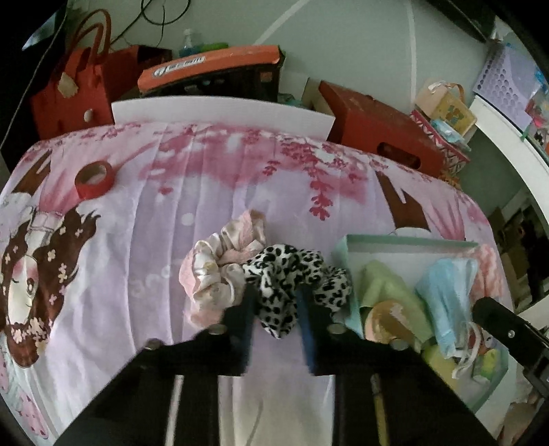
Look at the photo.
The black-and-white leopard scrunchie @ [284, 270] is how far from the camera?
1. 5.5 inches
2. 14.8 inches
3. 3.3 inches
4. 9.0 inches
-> 1
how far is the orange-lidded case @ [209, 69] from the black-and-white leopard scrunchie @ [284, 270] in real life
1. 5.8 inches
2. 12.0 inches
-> 2
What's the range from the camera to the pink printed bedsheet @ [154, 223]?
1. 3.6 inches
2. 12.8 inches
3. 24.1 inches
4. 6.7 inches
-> 4
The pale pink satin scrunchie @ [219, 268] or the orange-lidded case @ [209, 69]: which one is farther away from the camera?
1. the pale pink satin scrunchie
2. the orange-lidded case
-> 2
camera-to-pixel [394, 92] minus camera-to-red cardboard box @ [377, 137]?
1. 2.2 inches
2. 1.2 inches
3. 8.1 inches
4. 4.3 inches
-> 4
